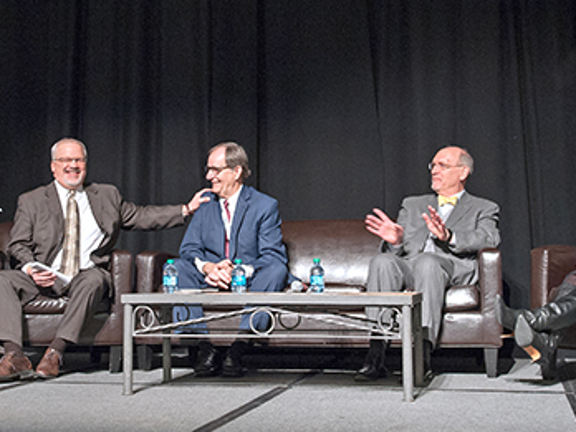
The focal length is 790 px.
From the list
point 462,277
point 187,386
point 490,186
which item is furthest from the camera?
point 490,186

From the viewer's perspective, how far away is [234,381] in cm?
297

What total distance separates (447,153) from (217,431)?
215 cm

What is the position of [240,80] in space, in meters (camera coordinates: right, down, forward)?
(-0.28, -0.80, 4.63)

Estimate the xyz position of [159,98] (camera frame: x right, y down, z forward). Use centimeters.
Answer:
(-78, -72, 477)

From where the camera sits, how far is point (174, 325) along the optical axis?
8.99 feet

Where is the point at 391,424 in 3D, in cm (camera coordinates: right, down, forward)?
(27, 54, 204)

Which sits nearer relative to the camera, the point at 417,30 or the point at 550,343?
the point at 550,343

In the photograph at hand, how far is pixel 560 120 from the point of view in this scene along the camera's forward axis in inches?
166

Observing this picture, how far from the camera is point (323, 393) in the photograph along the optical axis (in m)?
2.64

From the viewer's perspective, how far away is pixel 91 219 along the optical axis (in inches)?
142

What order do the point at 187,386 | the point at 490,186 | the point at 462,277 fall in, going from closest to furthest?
the point at 187,386 < the point at 462,277 < the point at 490,186

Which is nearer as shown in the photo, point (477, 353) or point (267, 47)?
point (477, 353)

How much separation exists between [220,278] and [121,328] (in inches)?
20.2

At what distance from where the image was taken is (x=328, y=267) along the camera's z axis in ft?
12.8

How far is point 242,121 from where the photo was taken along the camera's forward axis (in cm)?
459

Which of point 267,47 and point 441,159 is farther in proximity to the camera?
point 267,47

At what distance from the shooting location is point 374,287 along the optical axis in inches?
126

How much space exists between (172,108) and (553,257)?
2455mm

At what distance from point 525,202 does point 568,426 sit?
7.51 feet

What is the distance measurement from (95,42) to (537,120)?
8.79ft

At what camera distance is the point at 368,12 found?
450 cm

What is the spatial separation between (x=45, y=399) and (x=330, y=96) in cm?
261
